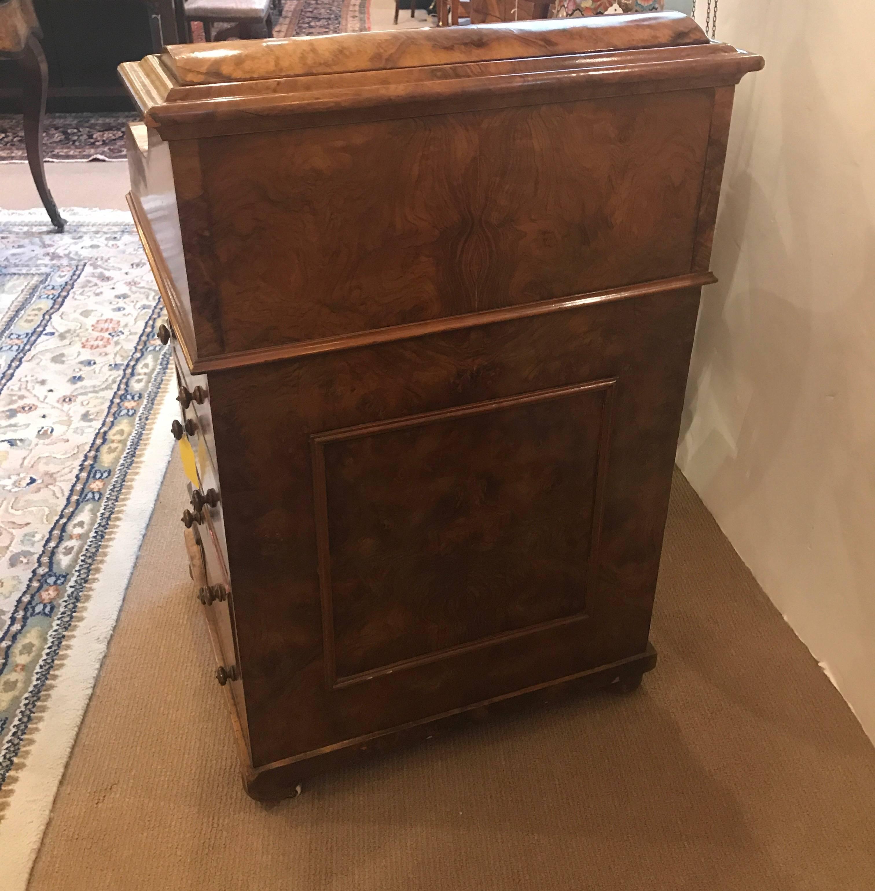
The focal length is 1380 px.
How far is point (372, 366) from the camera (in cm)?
141.1
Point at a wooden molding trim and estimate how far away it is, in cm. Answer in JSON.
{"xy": [446, 93], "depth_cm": 127.9}
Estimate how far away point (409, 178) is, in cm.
132.2
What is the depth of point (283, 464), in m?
1.434
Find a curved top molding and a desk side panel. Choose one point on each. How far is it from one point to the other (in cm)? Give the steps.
Curved top molding: pixel (423, 48), depth: about 131.5 cm
Desk side panel: pixel (441, 214), depth: about 135.5 cm
Offset in the image plane: about 15.3 cm
Depth offset = 135.5 - 131.5 = 4.0 cm
Total distance = sqrt(offset in the image plane^2 + depth offset^2) = sqrt(15.3^2 + 4.0^2) = 15.8 cm
